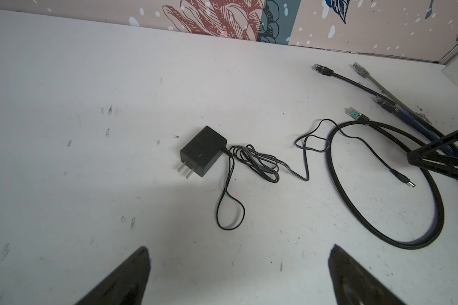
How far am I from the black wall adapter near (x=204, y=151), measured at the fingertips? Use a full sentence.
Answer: The black wall adapter near (x=204, y=151) lies roughly 13.6 centimeters from the fingertips.
